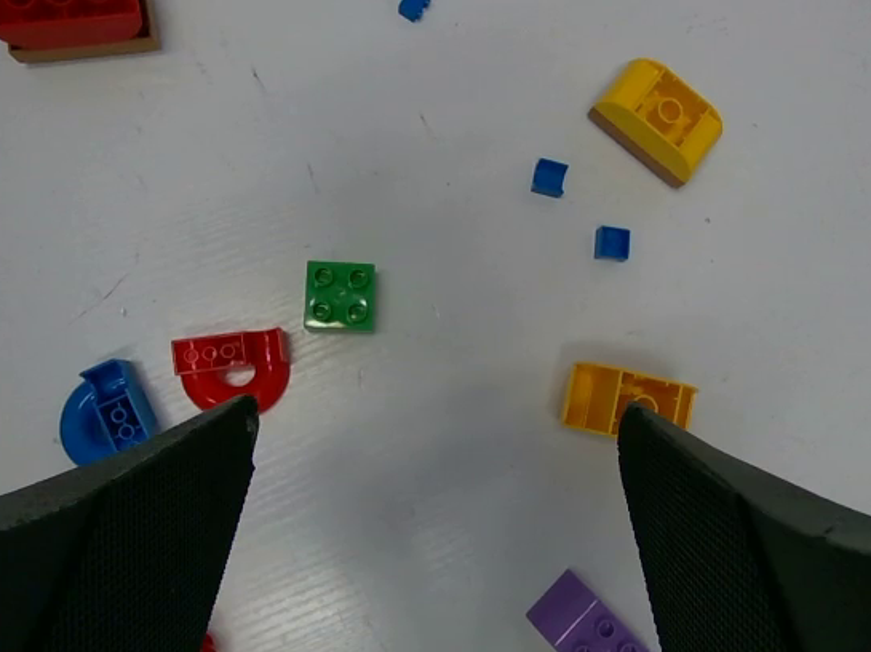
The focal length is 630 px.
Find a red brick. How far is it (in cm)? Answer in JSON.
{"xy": [63, 0], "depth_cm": 27.5}
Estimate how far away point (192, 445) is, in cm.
11.5
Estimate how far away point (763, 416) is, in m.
0.337
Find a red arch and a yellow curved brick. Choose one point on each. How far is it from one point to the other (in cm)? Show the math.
Red arch: pixel (230, 368), depth ≈ 28.9 cm
Yellow curved brick: pixel (656, 117), depth ≈ 31.2 cm
Offset across the image ≈ 23.9 cm
Depth offset = 31.2 - 28.9 = 2.3 cm
Total distance = √(offset across the image² + depth offset²) = √(23.9² + 2.3²) = 24.0 cm
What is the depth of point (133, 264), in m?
0.297
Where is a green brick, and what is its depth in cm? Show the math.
Pixel: (341, 296)
Edges: (306, 295), (375, 298)
Size in the image = √((375 - 306)² + (298 - 295)²) = 69 px
Actual size ≈ 3.2 cm
Depth = focal length × actual size / size in the image = 630 × 3.2 / 69 = 29.2 cm
